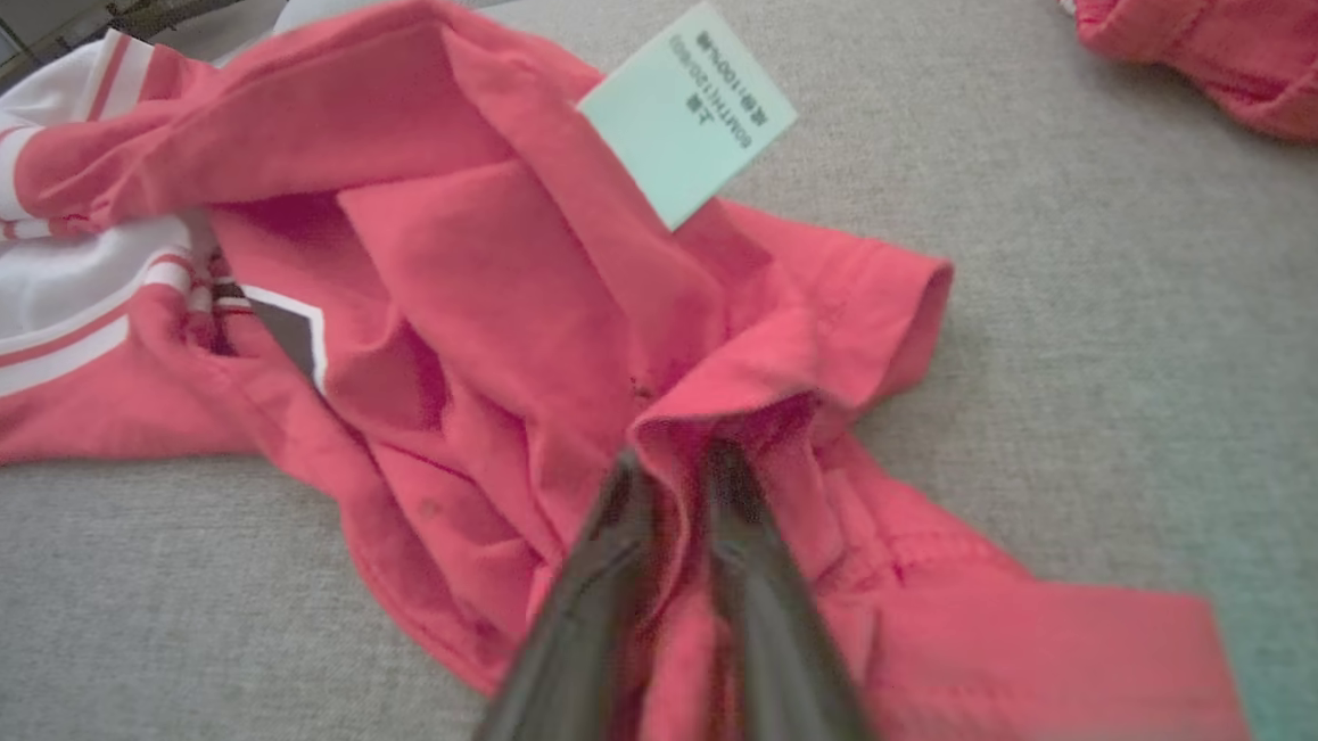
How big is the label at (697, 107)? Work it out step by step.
Actual span: about 3.1 cm
Endpoints: (624, 165), (755, 62)
Apparent span = sqrt((755 - 624)^2 + (165 - 62)^2) = 167 px
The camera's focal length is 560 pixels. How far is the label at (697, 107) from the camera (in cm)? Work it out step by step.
Depth = focal length * actual span / apparent span = 560 * 3.1 / 167 = 10.4 cm
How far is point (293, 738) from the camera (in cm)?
10.0
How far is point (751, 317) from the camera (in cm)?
11.0
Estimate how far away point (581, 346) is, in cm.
10.6
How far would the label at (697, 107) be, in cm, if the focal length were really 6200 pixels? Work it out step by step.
Depth = focal length * actual span / apparent span = 6200 * 3.1 / 167 = 115.1 cm
